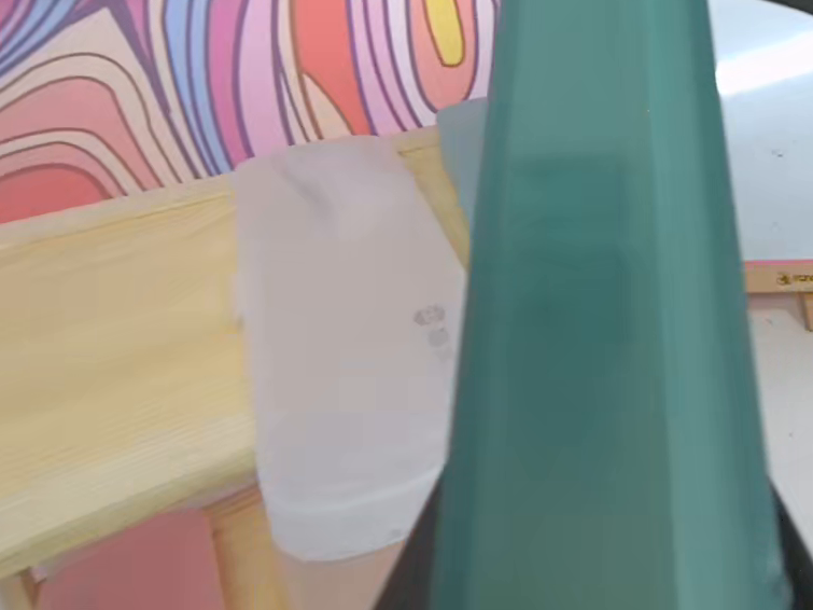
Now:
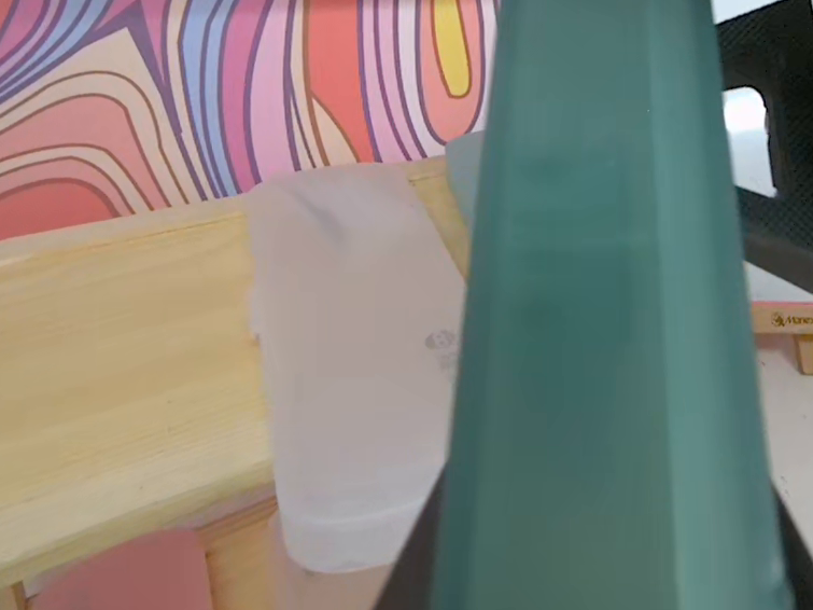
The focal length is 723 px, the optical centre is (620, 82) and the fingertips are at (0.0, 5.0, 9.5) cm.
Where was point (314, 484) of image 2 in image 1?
[300, 472]
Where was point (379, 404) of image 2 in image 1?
[368, 387]
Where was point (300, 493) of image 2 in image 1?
[285, 482]
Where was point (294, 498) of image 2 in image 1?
[279, 488]
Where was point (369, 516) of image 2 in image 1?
[361, 501]
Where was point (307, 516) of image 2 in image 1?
[294, 506]
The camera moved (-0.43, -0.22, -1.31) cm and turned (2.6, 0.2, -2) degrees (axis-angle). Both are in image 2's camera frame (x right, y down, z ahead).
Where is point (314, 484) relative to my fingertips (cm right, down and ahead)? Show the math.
Match in image 1: (300, 472)
Lens distortion: small
With the camera's turn undone = (300, 472) rotated by (-2.6, -0.2, 2) degrees = (274, 504)
Shift in x = 274 - 314 = -40 px
Pixels from centre = 274 - 620 = -346 px
Depth = (focal length * move right - pixels from centre * move ahead) / shift = (723 * (-0.43) - (-346) * (-1.31)) / (-40) = (-310.89 - 453.26) / (-40) = -764.15 / (-40) = 19.1 cm
Right of the camera ~ -8.1 cm
Down from the camera ~ 10.0 cm
From the fingertips = (right, down, depth) - fingertips = (-8.1, 10.0, 19.1) - (0.0, 5.0, 9.5) = (-8.1, 5.0, 9.6) cm
Would the fingertips close on that exact spot? no
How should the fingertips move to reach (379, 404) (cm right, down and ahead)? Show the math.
Match in image 1: (368, 387)
Lens distortion: small
With the camera's turn undone = (368, 387) rotated by (-2.6, -0.2, 2) degrees = (349, 418)
Shift in x = 349 - 379 = -30 px
Pixels from centre = 349 - 620 = -271 px
Depth = (focal length * move right - pixels from centre * move ahead) / shift = (723 * (-0.43) - (-271) * (-1.31)) / (-30) = (-310.89 - 355.01) / (-30) = -665.9 / (-30) = 22.2 cm
Right of the camera ~ -7.4 cm
Down from the camera ~ 9.3 cm
From the fingertips = (right, down, depth) - fingertips = (-7.4, 9.3, 22.2) - (0.0, 5.0, 9.5) = (-7.4, 4.3, 12.7) cm
Would the fingertips close on that exact spot? no
